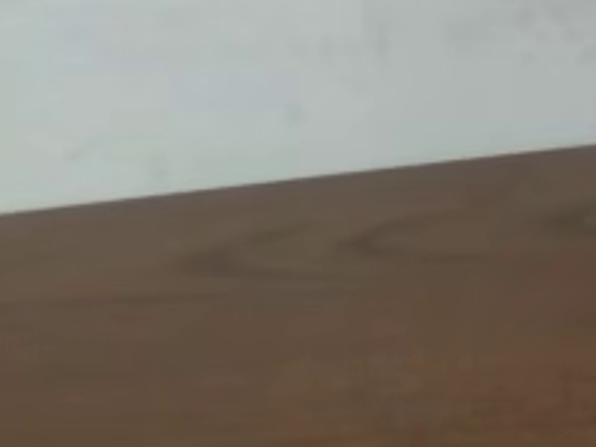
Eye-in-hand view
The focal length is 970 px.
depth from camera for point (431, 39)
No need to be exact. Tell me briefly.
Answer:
I'd say 59 cm.
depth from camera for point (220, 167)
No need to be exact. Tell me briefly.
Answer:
I'd say 61 cm.
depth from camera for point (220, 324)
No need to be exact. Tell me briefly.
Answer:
I'd say 47 cm.
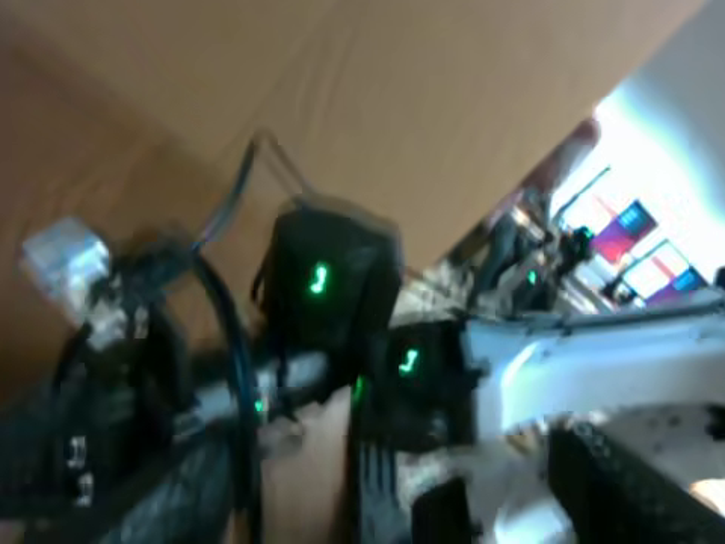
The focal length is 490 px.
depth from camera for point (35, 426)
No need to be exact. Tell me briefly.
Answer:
I'd say 21 cm.
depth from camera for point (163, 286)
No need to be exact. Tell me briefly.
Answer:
I'd say 23 cm.
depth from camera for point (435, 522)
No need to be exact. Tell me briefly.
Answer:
I'd say 39 cm.
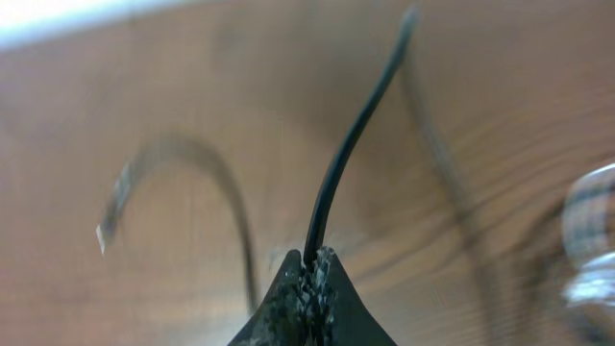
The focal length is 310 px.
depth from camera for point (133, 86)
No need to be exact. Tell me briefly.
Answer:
I'd say 33 cm.
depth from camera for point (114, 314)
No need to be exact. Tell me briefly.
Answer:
I'd say 28 cm.
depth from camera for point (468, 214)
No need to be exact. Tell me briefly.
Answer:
I'd say 27 cm.
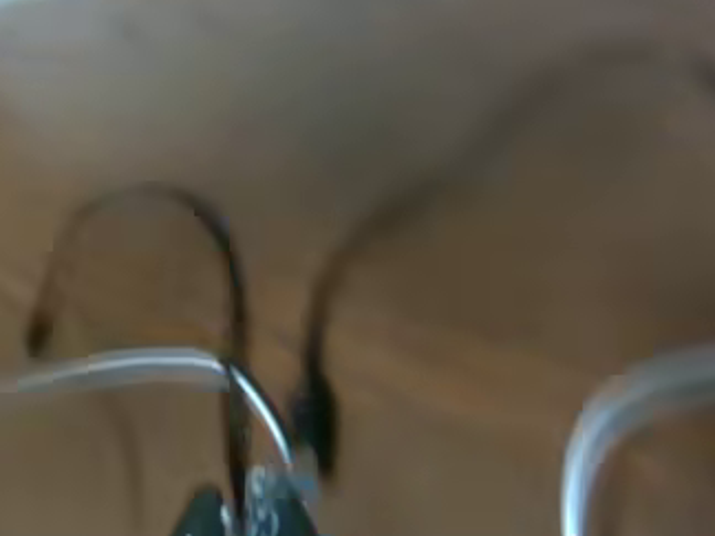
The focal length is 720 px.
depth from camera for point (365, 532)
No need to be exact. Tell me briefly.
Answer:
I'd say 25 cm.
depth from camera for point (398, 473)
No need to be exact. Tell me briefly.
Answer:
I'd say 25 cm.
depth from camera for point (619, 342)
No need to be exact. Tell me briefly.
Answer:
I'd say 25 cm.
